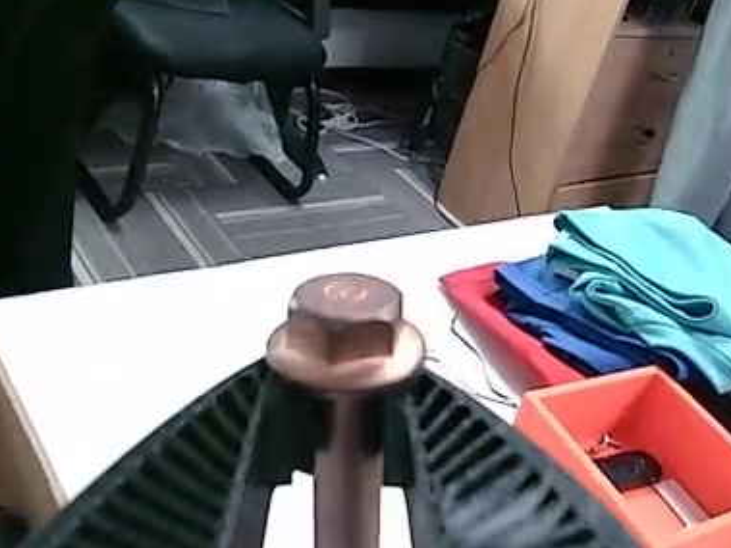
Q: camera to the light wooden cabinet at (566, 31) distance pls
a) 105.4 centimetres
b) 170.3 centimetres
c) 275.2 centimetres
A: b
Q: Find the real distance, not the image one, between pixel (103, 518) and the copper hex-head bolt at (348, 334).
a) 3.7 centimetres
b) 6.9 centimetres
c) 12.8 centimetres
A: a
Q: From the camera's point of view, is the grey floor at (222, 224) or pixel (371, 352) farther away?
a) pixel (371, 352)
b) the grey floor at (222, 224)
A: b
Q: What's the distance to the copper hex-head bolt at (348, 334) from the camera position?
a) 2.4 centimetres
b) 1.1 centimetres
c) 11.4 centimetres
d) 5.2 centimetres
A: c
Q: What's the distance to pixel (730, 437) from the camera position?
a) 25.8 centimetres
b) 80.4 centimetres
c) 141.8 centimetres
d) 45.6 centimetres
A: d
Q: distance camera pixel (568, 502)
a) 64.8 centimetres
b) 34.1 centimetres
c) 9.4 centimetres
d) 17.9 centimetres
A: c
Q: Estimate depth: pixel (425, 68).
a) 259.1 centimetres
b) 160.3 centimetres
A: a
